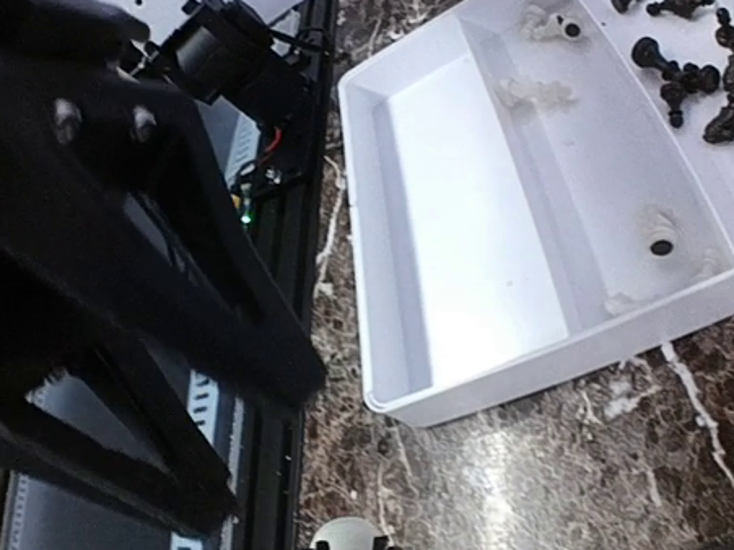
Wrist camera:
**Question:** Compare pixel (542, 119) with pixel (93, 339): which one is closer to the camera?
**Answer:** The nearer one is pixel (93, 339).

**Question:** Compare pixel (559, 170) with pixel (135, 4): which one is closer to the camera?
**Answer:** The nearer one is pixel (559, 170).

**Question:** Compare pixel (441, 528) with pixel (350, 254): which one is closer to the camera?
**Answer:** The nearer one is pixel (441, 528).

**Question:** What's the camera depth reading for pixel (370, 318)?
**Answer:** Approximately 29.4 centimeters.

